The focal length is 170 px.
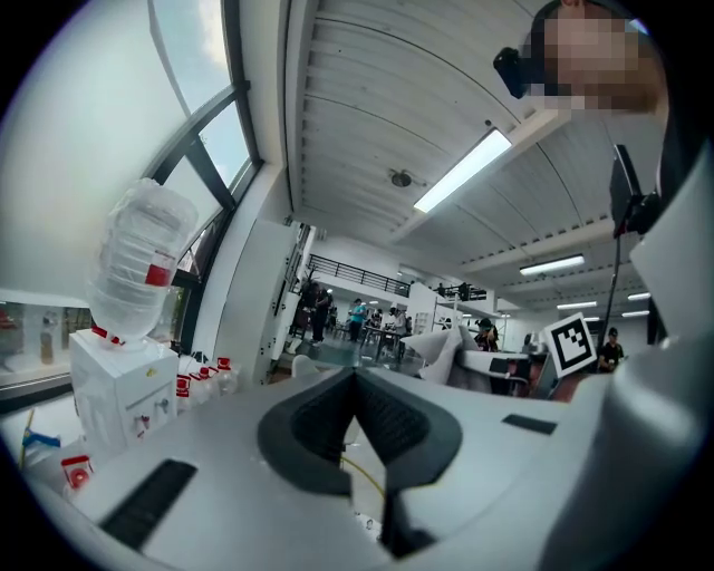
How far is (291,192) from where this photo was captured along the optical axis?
2232mm

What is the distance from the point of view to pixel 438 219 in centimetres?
238.5

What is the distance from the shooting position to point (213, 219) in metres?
1.28

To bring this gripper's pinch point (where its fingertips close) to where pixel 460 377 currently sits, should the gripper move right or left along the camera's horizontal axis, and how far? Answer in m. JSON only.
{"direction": "right", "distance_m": 0.149}

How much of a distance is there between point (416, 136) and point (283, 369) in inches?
128.06

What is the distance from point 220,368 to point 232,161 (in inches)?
72.89

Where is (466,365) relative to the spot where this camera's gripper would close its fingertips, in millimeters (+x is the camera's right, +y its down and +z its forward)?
(156, 62, 97)

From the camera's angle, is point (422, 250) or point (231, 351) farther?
point (422, 250)

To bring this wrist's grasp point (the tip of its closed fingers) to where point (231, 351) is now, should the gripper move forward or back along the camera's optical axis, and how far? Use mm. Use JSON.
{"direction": "forward", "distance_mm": 1148}

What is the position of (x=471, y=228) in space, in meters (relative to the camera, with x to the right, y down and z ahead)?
(1.883, -0.946, 2.329)

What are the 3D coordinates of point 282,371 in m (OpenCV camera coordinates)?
(-1.024, 1.223, 2.155)

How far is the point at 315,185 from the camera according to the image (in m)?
2.30

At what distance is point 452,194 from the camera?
1482mm

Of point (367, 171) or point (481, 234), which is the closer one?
point (367, 171)

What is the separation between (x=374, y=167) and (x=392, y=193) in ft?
1.57

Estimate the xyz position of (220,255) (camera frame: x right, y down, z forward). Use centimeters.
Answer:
(-126.8, -29.0, 133.8)

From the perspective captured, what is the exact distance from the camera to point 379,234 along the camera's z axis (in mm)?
3127

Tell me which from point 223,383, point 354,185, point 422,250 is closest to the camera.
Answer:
point 223,383

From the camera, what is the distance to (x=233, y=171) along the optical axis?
49.76 inches

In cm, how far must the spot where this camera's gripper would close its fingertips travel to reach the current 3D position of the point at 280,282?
169.3

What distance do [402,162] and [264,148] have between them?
1.51 meters

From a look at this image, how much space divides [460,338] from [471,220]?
8.979ft

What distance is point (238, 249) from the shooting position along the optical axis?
139.2 cm

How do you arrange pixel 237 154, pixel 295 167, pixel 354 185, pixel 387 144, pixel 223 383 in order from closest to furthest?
pixel 223 383 < pixel 237 154 < pixel 387 144 < pixel 295 167 < pixel 354 185

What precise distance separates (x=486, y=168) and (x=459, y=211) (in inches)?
43.41

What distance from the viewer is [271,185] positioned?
1564 millimetres

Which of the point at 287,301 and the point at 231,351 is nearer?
the point at 231,351
